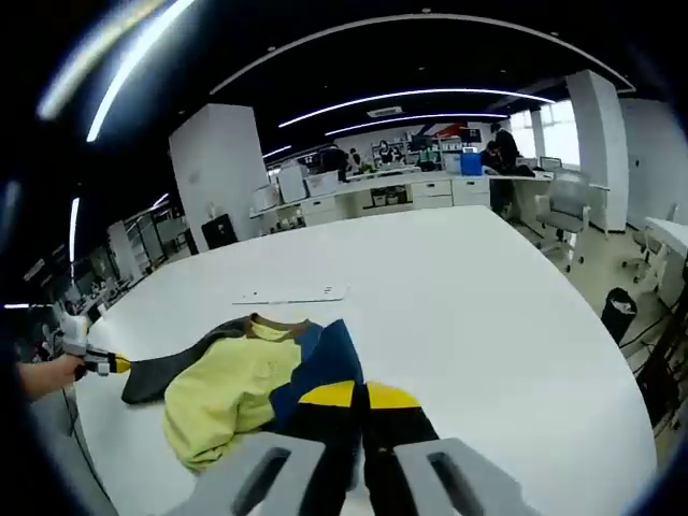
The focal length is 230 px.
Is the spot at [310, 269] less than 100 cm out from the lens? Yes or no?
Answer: Yes
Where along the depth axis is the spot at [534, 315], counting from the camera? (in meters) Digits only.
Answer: 0.261
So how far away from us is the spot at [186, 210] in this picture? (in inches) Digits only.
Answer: 93.5
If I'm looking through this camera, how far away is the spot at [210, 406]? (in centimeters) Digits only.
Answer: 19.9
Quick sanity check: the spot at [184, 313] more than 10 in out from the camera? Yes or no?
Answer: Yes
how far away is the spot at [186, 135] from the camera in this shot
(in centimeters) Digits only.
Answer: 191.3
